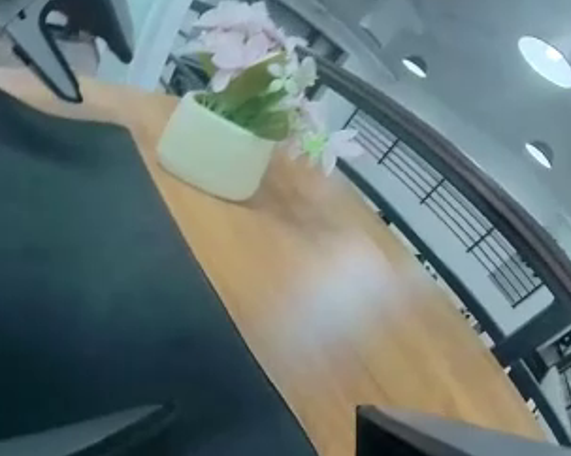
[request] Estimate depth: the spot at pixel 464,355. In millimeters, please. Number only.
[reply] 376
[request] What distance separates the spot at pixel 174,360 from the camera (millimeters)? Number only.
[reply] 149
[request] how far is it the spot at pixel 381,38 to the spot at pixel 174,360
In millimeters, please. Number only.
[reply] 5337
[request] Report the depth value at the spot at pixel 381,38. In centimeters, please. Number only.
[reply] 414.8
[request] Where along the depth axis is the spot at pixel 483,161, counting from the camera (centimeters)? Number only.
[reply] 465.4
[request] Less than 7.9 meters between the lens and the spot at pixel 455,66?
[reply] yes
